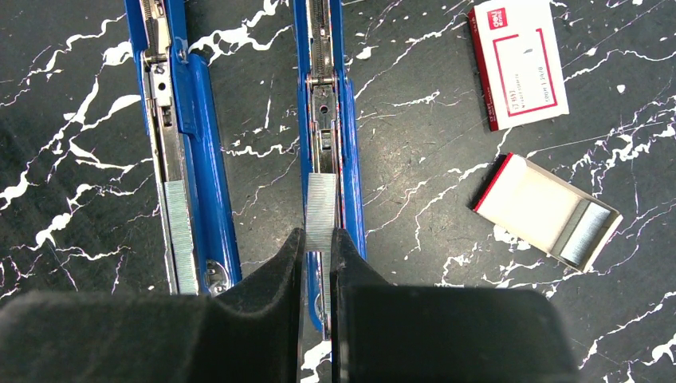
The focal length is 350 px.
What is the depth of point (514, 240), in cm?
20.4
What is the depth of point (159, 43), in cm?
17.9
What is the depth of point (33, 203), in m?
0.22
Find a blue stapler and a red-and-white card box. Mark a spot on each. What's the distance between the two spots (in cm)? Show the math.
Blue stapler: pixel (200, 255), depth ≈ 18.9 cm
Red-and-white card box: pixel (510, 24), depth ≈ 18.4 cm
Offset across the image ≈ 21.0 cm
Depth offset = 18.9 - 18.4 = 0.5 cm
Distance = sqrt(offset across the image^2 + depth offset^2) = sqrt(21.0^2 + 0.5^2) = 21.0 cm
